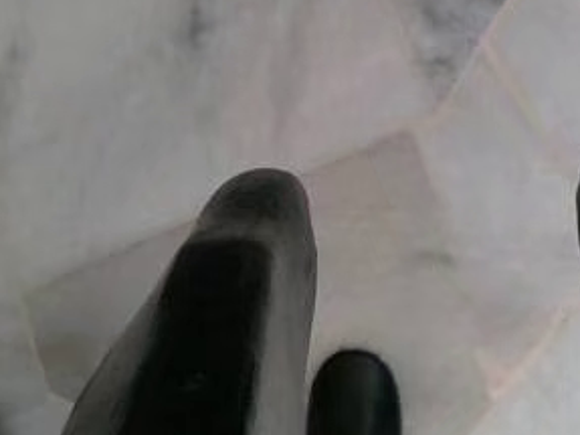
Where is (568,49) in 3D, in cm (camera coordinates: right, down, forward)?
(23.7, -14.1, 67.0)

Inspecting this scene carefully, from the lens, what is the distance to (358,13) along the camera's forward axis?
0.69 m

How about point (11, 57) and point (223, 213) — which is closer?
point (223, 213)

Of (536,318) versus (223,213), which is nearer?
(223,213)

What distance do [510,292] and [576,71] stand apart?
0.19 metres

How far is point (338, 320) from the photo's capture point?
2.186 ft

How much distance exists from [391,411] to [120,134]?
0.32 metres

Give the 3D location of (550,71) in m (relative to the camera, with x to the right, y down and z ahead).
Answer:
(0.220, -0.122, 0.669)

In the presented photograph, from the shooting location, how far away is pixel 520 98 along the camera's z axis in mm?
668

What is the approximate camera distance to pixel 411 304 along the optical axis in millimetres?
661

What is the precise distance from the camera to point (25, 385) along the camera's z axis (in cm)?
70.4

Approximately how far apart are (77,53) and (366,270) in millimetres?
312

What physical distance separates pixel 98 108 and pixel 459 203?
31.6 cm

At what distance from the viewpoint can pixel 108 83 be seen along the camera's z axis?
71.6 cm

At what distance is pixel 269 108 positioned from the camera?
692 millimetres

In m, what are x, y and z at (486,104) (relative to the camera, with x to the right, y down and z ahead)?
(0.163, -0.094, 0.670)

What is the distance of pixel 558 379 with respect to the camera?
0.65 metres

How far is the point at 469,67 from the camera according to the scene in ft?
2.21

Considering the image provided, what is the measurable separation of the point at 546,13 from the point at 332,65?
190 millimetres

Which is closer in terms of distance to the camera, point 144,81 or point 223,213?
point 223,213

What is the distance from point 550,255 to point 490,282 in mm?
53
